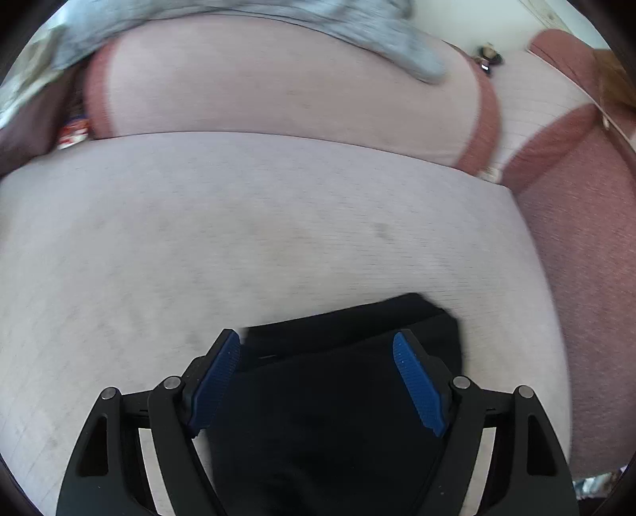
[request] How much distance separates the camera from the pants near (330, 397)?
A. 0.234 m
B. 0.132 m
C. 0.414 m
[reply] B
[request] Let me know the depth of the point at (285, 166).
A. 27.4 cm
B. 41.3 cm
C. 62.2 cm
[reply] A
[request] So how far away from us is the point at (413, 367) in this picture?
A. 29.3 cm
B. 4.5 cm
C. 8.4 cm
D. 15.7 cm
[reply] C
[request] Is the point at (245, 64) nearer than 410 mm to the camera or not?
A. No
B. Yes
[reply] B
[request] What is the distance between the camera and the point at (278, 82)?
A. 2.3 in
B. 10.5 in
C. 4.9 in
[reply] B
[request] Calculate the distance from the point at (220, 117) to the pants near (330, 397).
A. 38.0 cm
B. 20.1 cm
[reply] A
